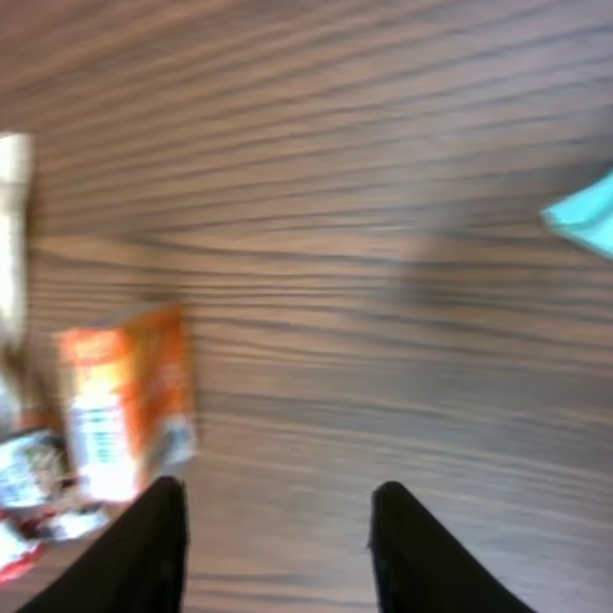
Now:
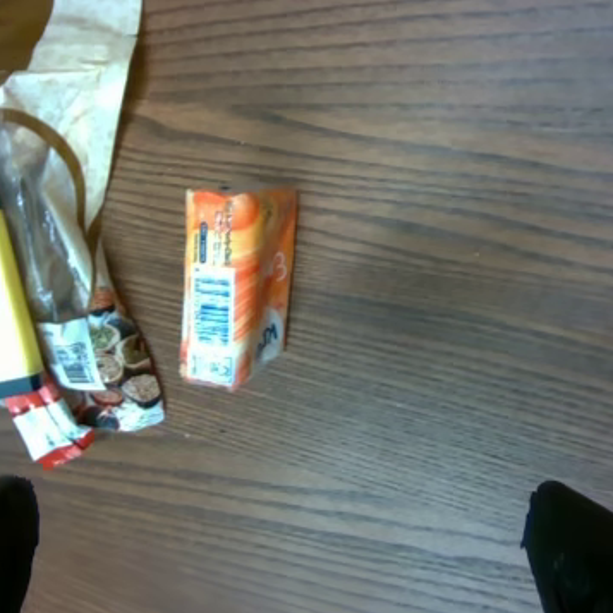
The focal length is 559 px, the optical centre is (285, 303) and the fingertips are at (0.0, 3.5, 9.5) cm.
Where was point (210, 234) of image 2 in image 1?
[88, 369]
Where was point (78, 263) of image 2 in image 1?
[4, 390]
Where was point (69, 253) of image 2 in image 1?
out of view
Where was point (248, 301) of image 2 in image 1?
[137, 421]
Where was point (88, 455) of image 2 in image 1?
[44, 564]
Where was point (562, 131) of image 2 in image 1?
[393, 229]
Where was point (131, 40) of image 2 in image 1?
[22, 187]
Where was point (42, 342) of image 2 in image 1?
out of view
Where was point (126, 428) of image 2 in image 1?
[72, 535]
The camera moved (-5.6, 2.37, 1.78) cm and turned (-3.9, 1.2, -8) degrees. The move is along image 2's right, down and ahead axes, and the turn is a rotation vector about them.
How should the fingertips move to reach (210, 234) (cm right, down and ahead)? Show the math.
Same point in image 1: (88, 369)
Lens distortion: small
Corrected for the turn = (88, 369) rotated by (3.9, -1.2, 8) degrees = (71, 302)
Parallax in x = 71 - 210 = -139 px
Pixels from centre = 71 - 285 = -214 px
Depth = (focal length * move right - pixels from centre * move ahead) / parallax = (559 * (-5.6) - (-214) * 1.78) / (-139) = (-3130.4 - (-380.92)) / (-139) = -2749.48 / (-139) = 19.8 cm
Right of the camera = (x - centre x) * depth / focal length = (210 - 285) * 19.8 / 559 = -2.7 cm
Down from the camera = (y - centre y) * depth / focal length = (234 - 303) * 19.8 / 559 = -2.4 cm
Offset = (right, down, depth) - fingertips = (-2.7, -2.4, 19.8) - (0.0, 3.5, 9.5) = (-2.7, -5.9, 10.3) cm
If I closed now, would that point be between the fingertips? no
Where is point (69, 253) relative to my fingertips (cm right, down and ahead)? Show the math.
Same point in image 1: out of view, so can't triangulate
Depth ≈ 25.7 cm
Right of the camera = (x - centre x) * depth / focal length = (69 - 285) * 25.7 / 559 = -9.9 cm
Down from the camera = (y - centre y) * depth / focal length = (253 - 303) * 25.7 / 559 = -2.3 cm
Offset = (right, down, depth) - fingertips = (-9.9, -2.3, 25.7) - (0.0, 3.5, 9.5) = (-9.9, -5.8, 16.2) cm
If I closed now, would that point be between the fingertips? no
